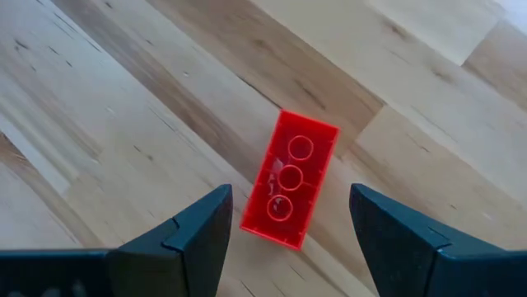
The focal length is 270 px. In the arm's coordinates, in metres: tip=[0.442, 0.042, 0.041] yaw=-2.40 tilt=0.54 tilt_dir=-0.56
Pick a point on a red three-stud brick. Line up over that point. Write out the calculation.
Red three-stud brick: pixel (290, 179)
Where the gripper would land: (298, 194)
Offset right in the picture ≈ -0.003 m
Offset up in the picture ≈ 0.007 m
Picture right, in the arm's axes = (cos(yaw), sin(yaw)) = (cos(-2.40), sin(-2.40)) = (-0.737, -0.675)
Picture up, in the arm's axes = (-sin(yaw), cos(yaw)) = (0.675, -0.737)
Move = offset right × picture right + offset up × picture up = -0.003 × (-0.737, -0.675) + 0.007 × (0.675, -0.737) = (0.007, -0.003) m
Goal = tip + move = (0.442, 0.042) + (0.007, -0.003) = (0.449, 0.039) m
Distance to move = √(0.007² + (-0.003)²) = 0.008 m
Already lined up (within 0.02 m)? 0.008 < 0.02, so yes
